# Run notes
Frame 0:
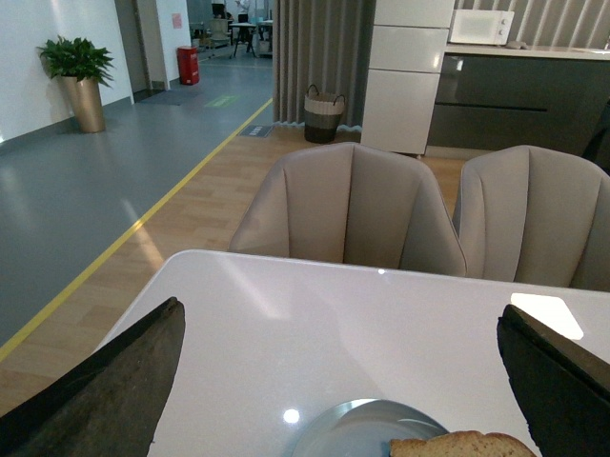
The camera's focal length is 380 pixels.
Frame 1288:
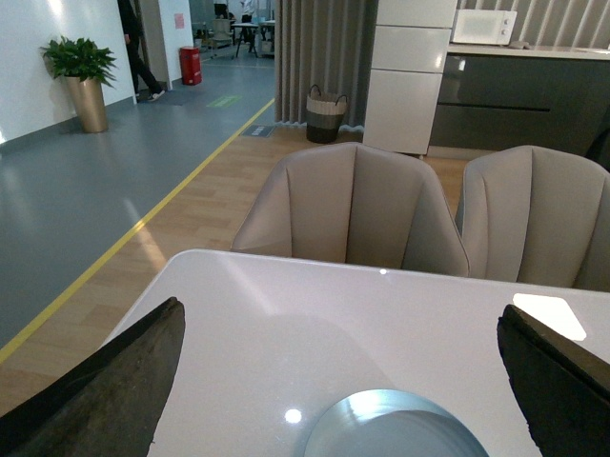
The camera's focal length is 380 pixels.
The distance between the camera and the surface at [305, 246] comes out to 834 mm.
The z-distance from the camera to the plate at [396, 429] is 437 mm.
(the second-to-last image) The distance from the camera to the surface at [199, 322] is 604 mm.
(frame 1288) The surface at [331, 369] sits 526 mm from the camera.
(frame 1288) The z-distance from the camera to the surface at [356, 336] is 584 mm.
